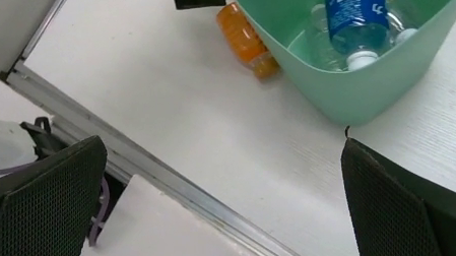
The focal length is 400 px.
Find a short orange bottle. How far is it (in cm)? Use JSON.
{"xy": [247, 40], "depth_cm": 58.5}
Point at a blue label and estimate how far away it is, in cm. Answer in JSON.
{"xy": [355, 6], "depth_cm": 39.6}
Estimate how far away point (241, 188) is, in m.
0.583
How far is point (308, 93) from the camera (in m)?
0.493
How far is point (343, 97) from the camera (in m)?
0.409
